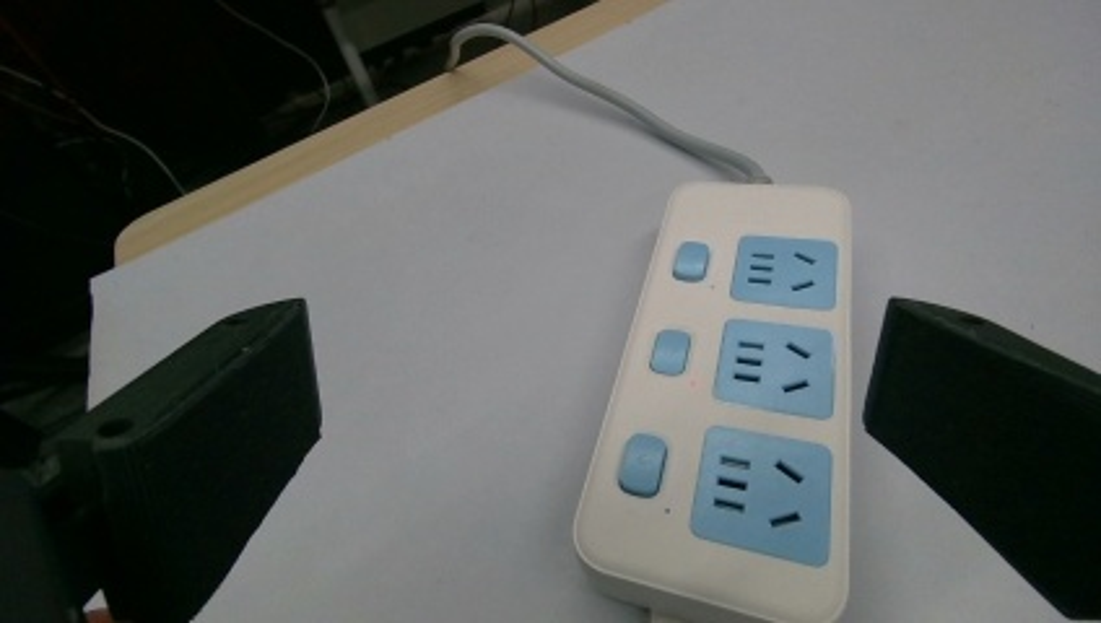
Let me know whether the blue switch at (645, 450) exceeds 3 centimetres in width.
no
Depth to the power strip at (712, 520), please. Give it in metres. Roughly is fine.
0.15 metres
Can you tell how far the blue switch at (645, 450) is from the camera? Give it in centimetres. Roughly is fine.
17 centimetres
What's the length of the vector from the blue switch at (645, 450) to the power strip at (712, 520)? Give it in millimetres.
27 millimetres
